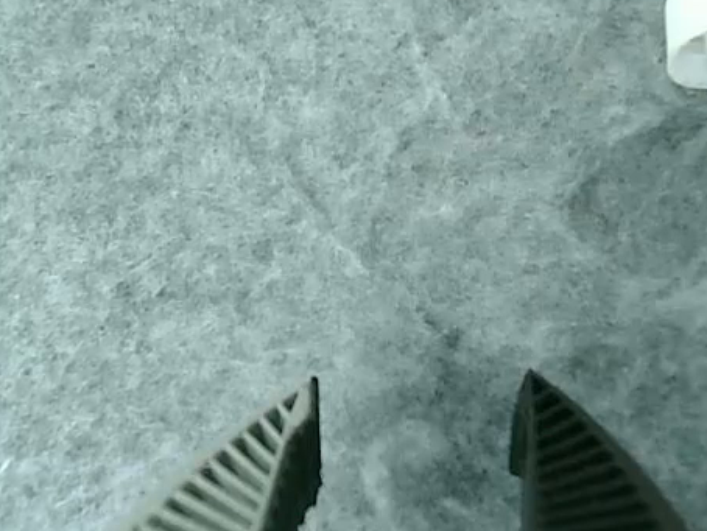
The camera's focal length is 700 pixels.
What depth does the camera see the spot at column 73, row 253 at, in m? 0.171
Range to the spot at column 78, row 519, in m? 0.153
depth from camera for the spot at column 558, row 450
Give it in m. 0.108
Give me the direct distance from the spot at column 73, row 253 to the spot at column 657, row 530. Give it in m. 0.139
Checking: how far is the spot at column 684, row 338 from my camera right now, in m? 0.134
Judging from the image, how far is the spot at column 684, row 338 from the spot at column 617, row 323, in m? 0.013
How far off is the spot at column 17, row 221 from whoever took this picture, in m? 0.176
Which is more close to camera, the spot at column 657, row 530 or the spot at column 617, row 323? spot at column 657, row 530
